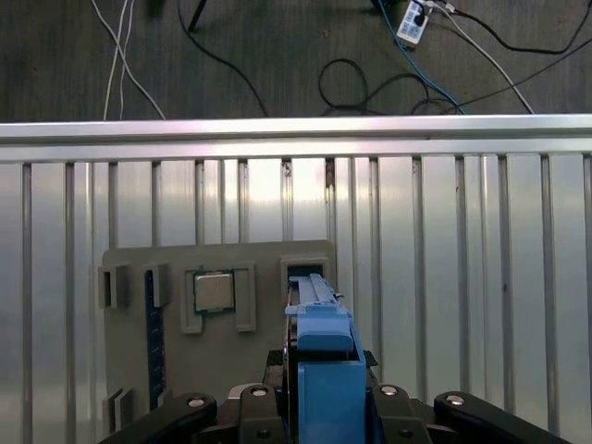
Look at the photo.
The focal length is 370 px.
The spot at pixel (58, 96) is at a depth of 118.6 centimeters.
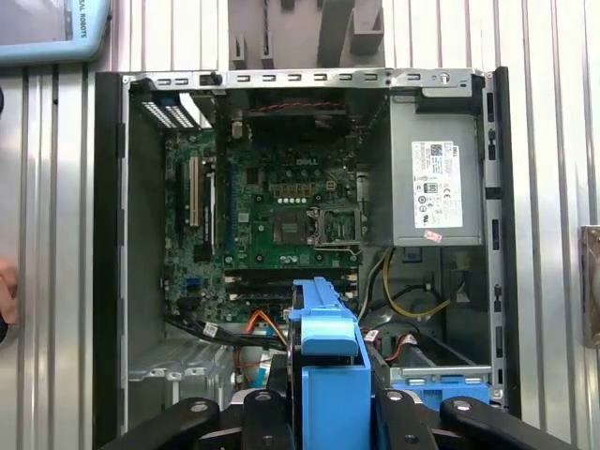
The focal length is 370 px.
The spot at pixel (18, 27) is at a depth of 46.7 centimeters.
